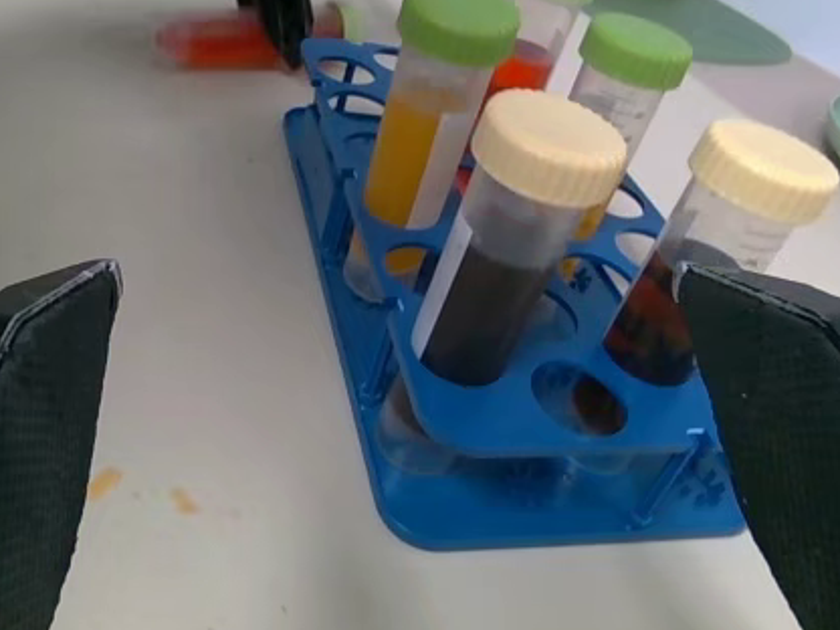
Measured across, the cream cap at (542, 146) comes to 33 millimeters.
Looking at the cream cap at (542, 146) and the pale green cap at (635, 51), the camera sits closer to the cream cap.
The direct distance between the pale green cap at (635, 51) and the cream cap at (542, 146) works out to 96 millimeters.
